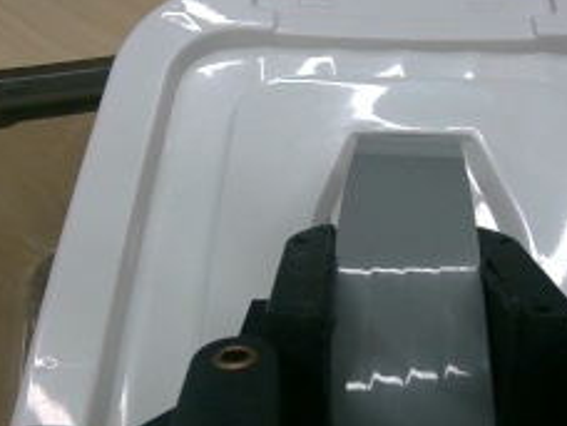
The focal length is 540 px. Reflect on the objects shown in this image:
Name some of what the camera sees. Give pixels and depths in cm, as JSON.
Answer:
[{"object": "white lid", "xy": [195, 185], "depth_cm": 15.2}]

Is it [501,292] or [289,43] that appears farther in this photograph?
[289,43]

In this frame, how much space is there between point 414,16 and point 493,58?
0.094ft

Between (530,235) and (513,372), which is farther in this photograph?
(530,235)

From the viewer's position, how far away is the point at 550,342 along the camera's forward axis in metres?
0.071

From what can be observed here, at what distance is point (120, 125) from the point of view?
159 mm

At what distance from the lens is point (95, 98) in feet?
0.906

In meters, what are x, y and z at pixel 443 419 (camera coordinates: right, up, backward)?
(0.024, -0.030, -0.076)

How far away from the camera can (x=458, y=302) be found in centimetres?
8.4

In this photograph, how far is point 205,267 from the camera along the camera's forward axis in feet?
0.442

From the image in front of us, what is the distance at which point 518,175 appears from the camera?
14.5cm

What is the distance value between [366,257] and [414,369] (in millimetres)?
20

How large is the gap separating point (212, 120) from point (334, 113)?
0.037 metres

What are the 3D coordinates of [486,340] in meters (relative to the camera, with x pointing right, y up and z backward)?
(0.032, -0.020, -0.080)

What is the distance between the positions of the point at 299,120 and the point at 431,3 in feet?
0.196

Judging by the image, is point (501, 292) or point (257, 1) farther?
point (257, 1)

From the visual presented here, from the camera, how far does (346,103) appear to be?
164 mm

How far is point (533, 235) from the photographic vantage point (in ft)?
0.434
